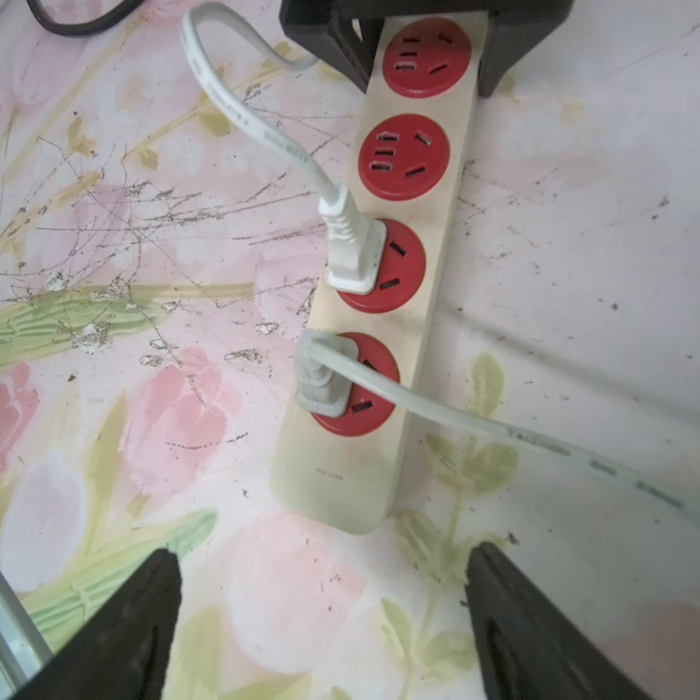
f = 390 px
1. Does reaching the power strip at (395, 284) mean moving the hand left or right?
right
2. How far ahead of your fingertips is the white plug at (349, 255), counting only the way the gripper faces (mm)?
79 mm
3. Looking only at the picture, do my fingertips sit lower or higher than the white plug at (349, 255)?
lower
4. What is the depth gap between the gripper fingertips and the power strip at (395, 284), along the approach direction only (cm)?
8.9 cm
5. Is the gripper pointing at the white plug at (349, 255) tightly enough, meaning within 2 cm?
no
